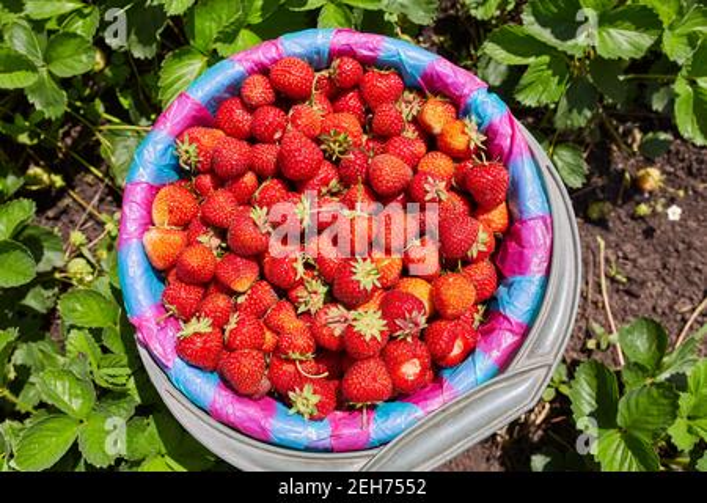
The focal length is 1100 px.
how far between the plastic bucket at [420, 423] and the bucket of strawberries at [343, 250]
I need it in meters. Reply in plain English.
Answer:
They're about 0.120 m apart.
the depth at the pink and blue plastic bag (meters)? Reply in plain English.
Answer:
It's 0.711 m away.
Between the green leaf at [44, 442] and the ripe red strawberry at [407, 365], how far is it (meters)? Reply in plain English.
Answer:
Around 0.254 m.
Length of the straight line joining the spot at pixel [145, 429] and the pink and blue plastic bag at [511, 253] (meters)? Reply in plain English.
Answer:
I'd say 0.279 m.
